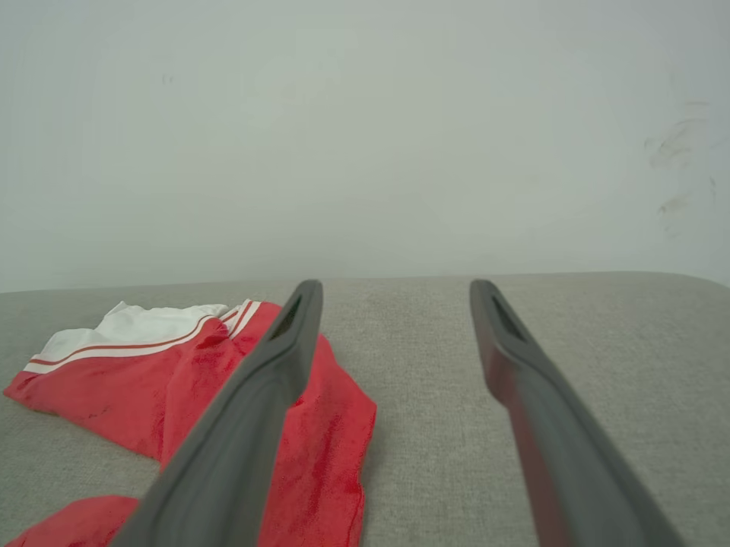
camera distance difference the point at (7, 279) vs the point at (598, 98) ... 324 mm
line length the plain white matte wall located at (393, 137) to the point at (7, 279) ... 856 mm
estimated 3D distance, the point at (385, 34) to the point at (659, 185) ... 451 mm
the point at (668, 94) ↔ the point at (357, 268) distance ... 515 mm
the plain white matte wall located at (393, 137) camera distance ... 539 mm
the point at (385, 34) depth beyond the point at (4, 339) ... 84 mm
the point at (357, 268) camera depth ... 643 mm
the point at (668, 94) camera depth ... 453 mm
